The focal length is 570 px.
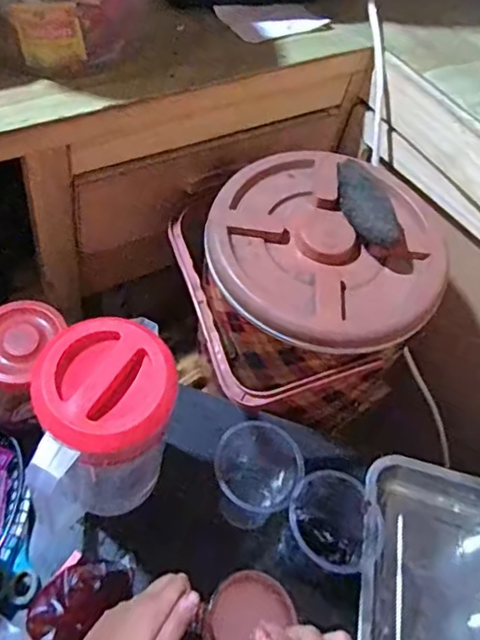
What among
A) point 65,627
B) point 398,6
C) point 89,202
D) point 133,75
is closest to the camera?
point 65,627

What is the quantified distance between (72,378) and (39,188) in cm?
27.3

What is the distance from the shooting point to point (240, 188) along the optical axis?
700 millimetres

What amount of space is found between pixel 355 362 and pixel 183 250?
251 mm

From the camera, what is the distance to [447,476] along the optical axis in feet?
2.41

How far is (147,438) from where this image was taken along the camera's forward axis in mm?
509

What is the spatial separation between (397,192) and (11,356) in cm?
48.5

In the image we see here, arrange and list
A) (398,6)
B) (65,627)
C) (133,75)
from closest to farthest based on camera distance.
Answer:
(65,627) < (133,75) < (398,6)

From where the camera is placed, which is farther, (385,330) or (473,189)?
(473,189)

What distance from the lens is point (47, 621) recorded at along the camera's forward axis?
1.925ft

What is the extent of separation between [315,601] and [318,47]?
2.191ft

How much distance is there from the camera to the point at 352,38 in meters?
0.76

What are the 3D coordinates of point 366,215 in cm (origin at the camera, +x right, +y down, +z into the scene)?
(13.8, -11.8, 64.5)

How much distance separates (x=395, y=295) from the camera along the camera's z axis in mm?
650

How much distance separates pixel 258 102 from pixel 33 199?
0.32 meters

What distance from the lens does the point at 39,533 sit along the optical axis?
0.65 m

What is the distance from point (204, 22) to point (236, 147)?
18.5 centimetres

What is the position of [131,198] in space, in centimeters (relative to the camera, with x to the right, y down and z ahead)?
(-14.7, -16.5, 75.1)

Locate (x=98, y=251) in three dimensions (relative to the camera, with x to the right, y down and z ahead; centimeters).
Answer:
(-20.1, -9.8, 79.5)

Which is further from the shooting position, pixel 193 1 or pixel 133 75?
pixel 193 1

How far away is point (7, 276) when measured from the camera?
82.3 centimetres

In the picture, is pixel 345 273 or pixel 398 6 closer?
pixel 345 273

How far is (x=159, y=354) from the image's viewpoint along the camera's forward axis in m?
0.53
